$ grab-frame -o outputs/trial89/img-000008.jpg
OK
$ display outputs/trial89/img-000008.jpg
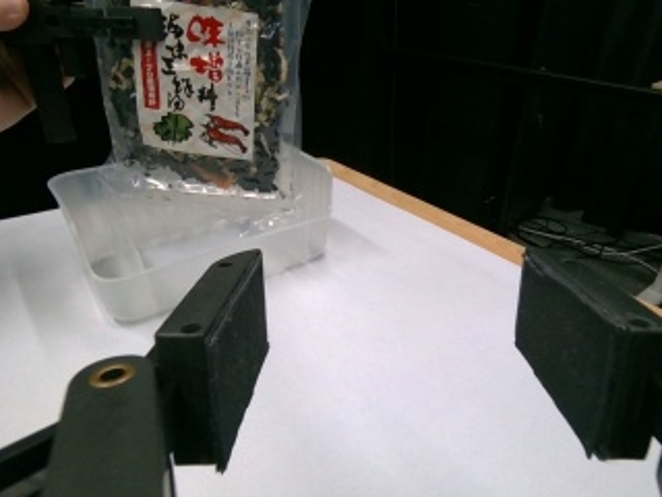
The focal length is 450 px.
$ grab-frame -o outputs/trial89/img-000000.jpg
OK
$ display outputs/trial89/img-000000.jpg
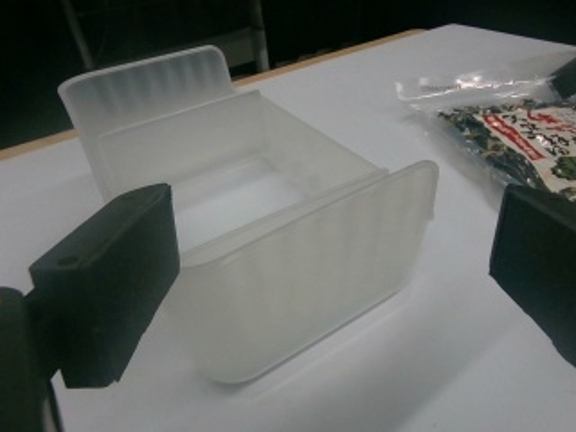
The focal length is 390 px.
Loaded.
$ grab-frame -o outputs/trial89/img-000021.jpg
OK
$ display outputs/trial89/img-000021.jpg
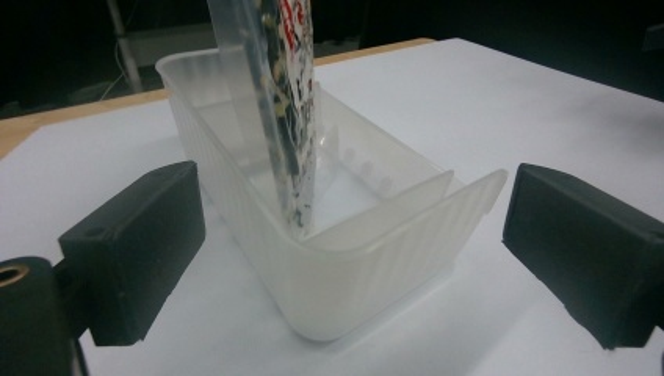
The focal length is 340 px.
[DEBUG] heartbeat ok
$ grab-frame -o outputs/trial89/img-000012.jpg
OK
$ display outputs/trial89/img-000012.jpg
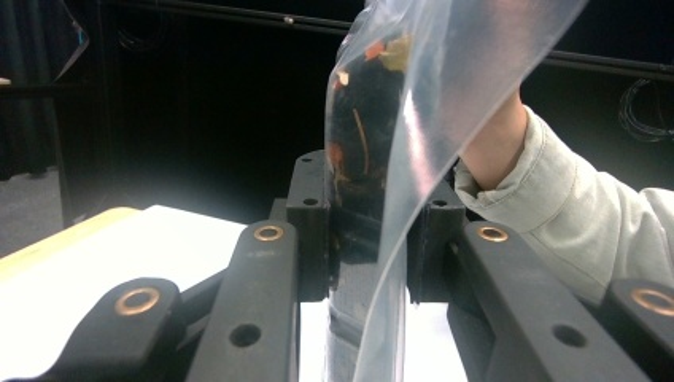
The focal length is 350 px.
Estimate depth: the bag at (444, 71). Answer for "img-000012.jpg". 0.072 m
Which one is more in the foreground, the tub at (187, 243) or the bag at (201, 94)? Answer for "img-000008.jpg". The bag
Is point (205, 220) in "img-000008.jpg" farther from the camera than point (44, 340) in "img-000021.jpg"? Yep
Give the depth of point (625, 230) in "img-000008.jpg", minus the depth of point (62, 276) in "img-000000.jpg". 1.921 m
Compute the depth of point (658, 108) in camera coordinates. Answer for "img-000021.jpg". 0.487 m
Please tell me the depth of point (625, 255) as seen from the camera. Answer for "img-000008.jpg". 1.801 m
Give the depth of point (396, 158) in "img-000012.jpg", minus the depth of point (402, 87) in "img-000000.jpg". -0.351 m
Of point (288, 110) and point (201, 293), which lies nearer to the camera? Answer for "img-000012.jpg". Point (201, 293)
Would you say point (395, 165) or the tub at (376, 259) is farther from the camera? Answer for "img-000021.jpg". Point (395, 165)
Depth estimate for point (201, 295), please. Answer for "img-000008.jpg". 0.081 m
